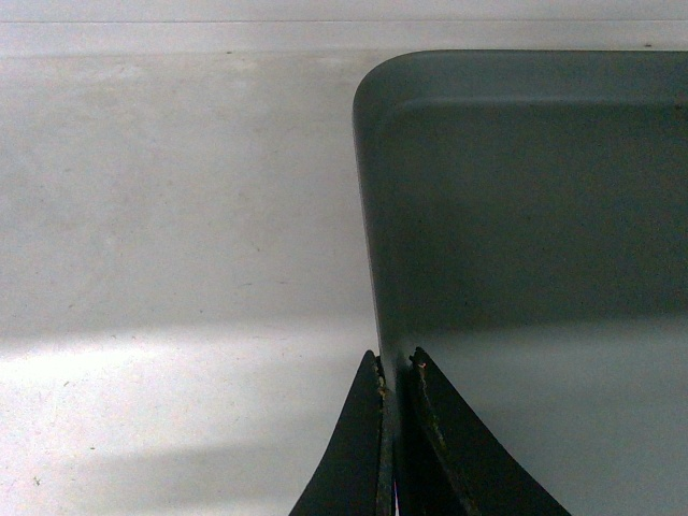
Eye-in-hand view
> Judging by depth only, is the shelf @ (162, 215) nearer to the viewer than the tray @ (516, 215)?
no
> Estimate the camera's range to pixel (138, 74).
27.5 centimetres
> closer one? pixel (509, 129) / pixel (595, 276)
pixel (595, 276)
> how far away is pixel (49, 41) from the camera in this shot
27.2 centimetres
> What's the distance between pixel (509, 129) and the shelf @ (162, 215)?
16.3 centimetres
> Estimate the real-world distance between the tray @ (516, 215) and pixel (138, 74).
25.8 centimetres
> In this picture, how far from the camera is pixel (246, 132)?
23.8 centimetres
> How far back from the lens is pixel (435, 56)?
14.4 centimetres
